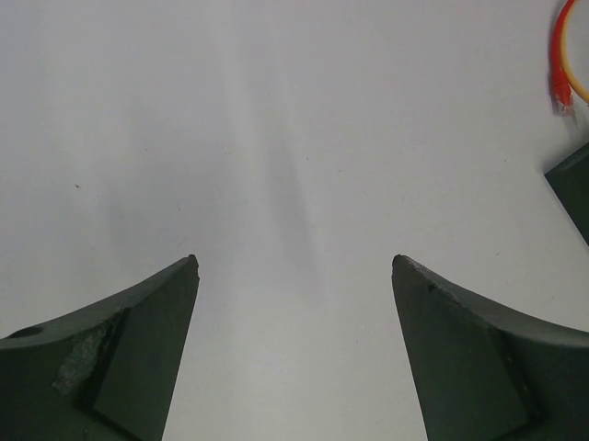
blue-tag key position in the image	Not in frame.
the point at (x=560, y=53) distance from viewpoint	322 mm.
